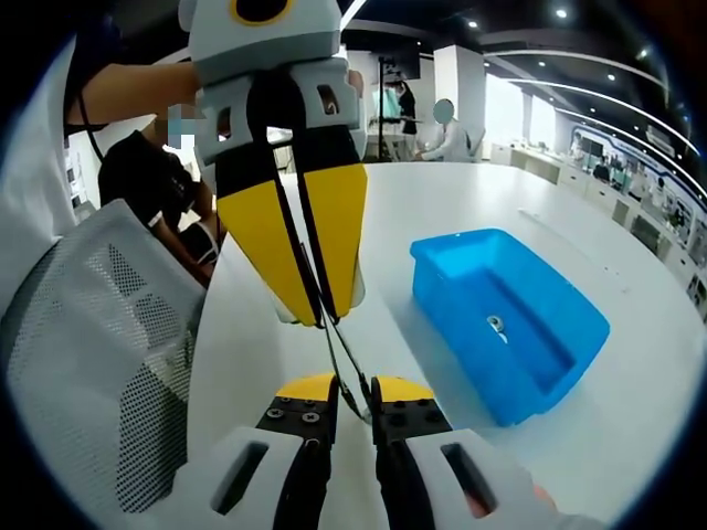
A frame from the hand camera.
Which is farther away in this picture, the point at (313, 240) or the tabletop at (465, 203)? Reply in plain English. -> Probably the tabletop at (465, 203).
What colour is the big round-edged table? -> White
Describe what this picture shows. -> Two grippers with yellow and black jaws meet over a white table beside a blue plastic bin, with people and long counters in the bright room behind.
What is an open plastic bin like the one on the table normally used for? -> Holding or storing small items
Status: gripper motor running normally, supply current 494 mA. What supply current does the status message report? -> 494 mA
